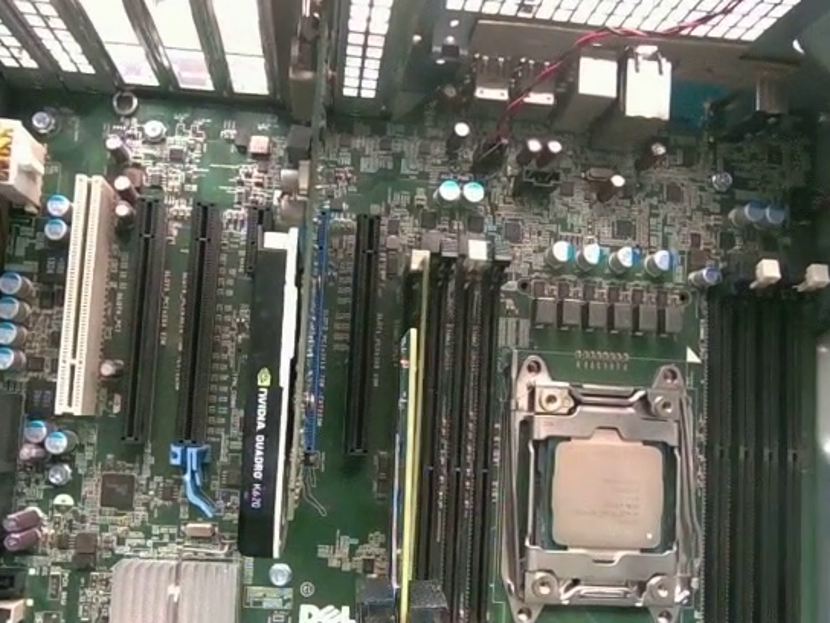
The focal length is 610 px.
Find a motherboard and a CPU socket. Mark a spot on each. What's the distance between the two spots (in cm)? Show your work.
Motherboard: pixel (214, 526), depth ≈ 22.3 cm
CPU socket: pixel (600, 504), depth ≈ 22.7 cm
Offset in the image plane ≈ 14.5 cm
Depth offset = 22.7 - 22.3 = 0.4 cm
Straight-line distance = sqrt(offset in the image plane^2 + depth offset^2) = sqrt(14.5^2 + 0.4^2) = 14.5 cm
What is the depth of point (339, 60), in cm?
20.2
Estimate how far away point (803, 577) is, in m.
0.237
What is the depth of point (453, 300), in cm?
23.1
